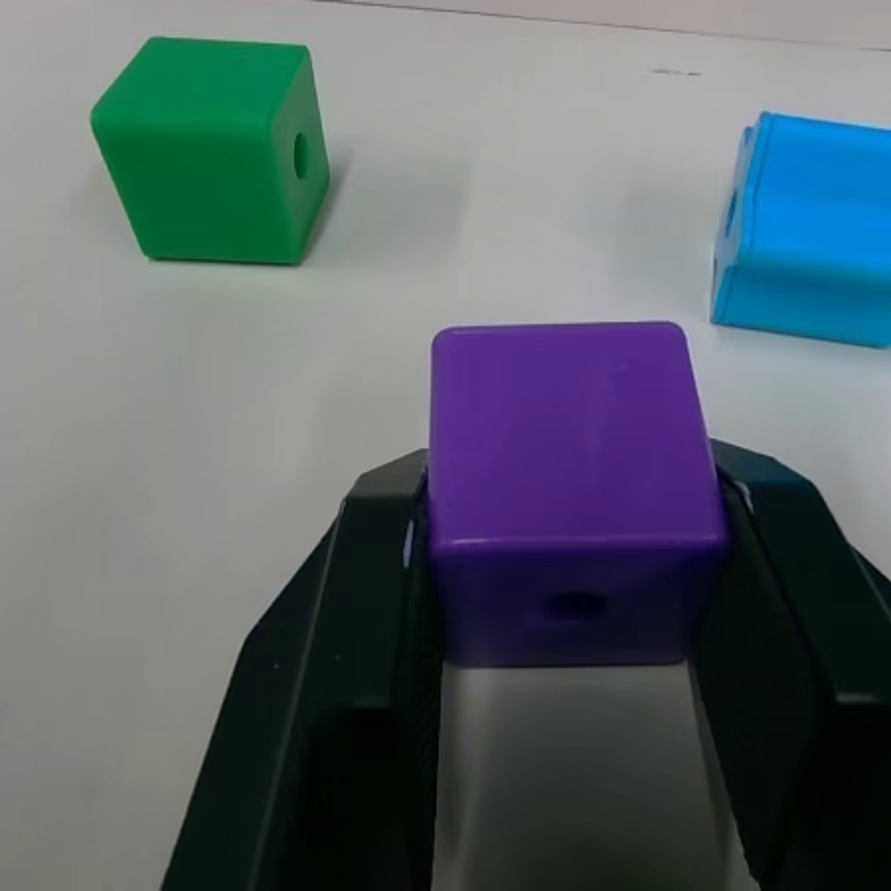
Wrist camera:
Operator: Someone says the green block at x=210, y=125 is farther from the camera than the purple block at x=573, y=500. Are they right?
A: no B: yes
Robot: B
Operator: Wiping the photo from its right edge toward its left edge, which gets reached sooner, the green block at x=210, y=125 or the blue block at x=832, y=224?
A: the blue block B: the green block
Robot: A
Operator: Which way should a wrist camera swing, left or right, to re-center its view from the green block at x=210, y=125 to the blue block at x=832, y=224?
A: left B: right
Robot: B
Operator: In pixel coordinates with the origin at the top-left and y increasing downward, which has the smaller y value: the blue block at x=832, y=224 or the purple block at x=573, y=500?
A: the blue block B: the purple block
Robot: A
Operator: For the green block at x=210, y=125 and the purple block at x=573, y=500 to be equally far from the camera by moving only the green block at x=210, y=125, should the green block at x=210, y=125 go toward the camera or away from the camera?
A: away from the camera B: toward the camera
Robot: B
